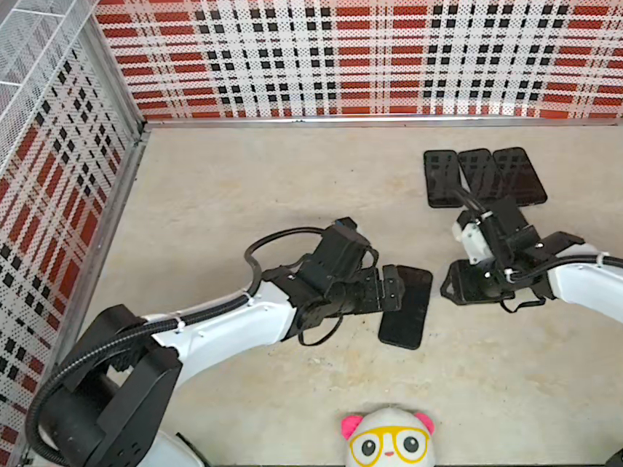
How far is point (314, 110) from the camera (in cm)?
127.7
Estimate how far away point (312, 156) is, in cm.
118.0
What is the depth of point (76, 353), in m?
0.47
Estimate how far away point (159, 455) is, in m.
0.55
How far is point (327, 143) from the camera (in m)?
1.21
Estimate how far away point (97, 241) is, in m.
1.09
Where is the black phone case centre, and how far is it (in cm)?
(445, 187), 113.2 cm
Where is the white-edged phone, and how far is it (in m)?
(516, 169), 1.145 m
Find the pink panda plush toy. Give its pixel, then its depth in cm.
(391, 449), 72.2 cm
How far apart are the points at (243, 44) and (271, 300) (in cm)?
67.8
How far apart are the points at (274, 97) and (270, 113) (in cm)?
4.6
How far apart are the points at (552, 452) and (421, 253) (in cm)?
38.8
